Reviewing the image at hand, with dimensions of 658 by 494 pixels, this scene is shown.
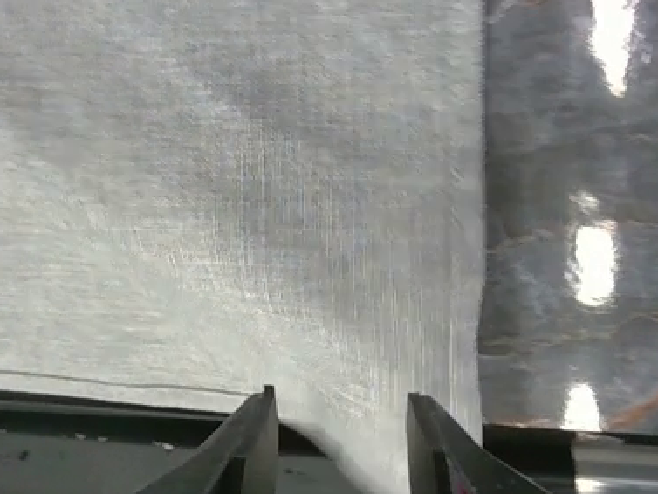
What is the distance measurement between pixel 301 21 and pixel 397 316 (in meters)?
0.100

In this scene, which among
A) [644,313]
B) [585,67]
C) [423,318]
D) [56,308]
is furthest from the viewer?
[56,308]

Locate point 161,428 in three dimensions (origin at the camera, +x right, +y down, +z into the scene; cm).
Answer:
(-7.3, 7.9, 29.3)

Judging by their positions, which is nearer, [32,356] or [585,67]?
[585,67]

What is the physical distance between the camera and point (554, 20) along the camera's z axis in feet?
0.595

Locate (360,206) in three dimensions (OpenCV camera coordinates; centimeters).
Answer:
(1.0, -1.2, 21.9)

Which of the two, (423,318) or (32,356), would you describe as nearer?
(423,318)

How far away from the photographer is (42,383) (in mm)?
294

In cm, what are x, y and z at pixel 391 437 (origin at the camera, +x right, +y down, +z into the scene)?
(2.4, 7.4, 25.9)

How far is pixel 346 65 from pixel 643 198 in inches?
3.69

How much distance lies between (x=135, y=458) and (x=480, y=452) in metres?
0.236

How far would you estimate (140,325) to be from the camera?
0.872ft

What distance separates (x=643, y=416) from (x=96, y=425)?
22.6cm

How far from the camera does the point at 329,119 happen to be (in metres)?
0.209

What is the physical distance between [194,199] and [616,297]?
0.463 feet

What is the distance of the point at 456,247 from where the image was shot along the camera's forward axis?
0.713ft

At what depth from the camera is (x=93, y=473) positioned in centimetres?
31.4

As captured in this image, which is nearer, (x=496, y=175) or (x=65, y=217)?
(x=496, y=175)

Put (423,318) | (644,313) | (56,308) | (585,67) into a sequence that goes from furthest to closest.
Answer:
(56,308) → (423,318) → (644,313) → (585,67)

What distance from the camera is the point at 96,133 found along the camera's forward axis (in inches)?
9.10

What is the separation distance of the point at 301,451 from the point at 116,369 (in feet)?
0.273

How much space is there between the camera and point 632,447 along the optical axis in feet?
0.784

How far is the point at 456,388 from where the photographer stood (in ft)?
0.796
